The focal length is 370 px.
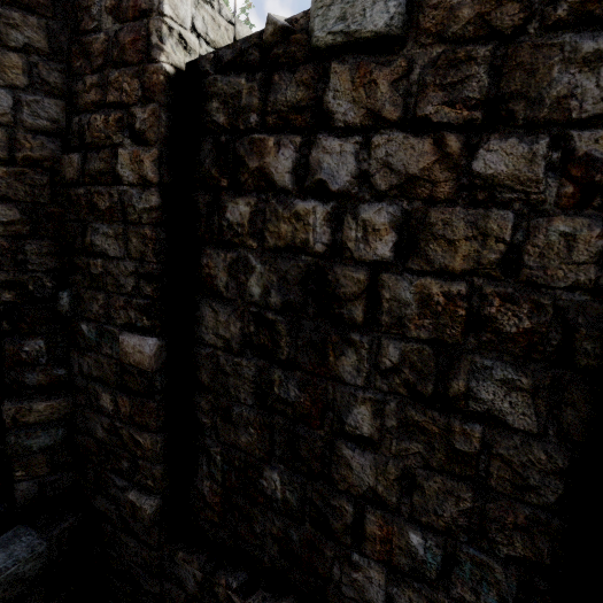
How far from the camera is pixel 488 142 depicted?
224 centimetres

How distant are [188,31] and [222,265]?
2038 mm

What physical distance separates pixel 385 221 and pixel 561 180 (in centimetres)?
101

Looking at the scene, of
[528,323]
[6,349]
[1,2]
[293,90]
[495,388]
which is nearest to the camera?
[528,323]

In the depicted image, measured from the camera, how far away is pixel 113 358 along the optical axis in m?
3.63

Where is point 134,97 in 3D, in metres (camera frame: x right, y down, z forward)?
(-1.41, -1.74, 2.97)

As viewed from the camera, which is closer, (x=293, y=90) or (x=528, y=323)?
(x=528, y=323)

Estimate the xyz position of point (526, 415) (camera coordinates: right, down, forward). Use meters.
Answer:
(1.43, 0.72, 2.44)

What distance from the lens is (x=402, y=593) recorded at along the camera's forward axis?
10.1 feet

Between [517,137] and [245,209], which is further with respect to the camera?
[245,209]

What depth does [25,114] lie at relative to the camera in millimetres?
3201

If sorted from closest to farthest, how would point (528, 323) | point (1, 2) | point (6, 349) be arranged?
point (528, 323) → point (1, 2) → point (6, 349)

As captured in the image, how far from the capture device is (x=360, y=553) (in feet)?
10.4

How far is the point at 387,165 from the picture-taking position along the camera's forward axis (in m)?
2.50

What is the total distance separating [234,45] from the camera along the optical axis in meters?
2.83

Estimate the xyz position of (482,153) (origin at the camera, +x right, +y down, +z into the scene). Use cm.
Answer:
(112, -92, 226)

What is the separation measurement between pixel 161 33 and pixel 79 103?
1084 millimetres

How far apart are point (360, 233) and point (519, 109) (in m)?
1.19

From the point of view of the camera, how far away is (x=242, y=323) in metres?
3.24

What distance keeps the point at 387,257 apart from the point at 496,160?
2.90ft

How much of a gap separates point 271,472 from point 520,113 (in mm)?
3326

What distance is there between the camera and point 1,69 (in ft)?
9.96

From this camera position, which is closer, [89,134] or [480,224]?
[480,224]
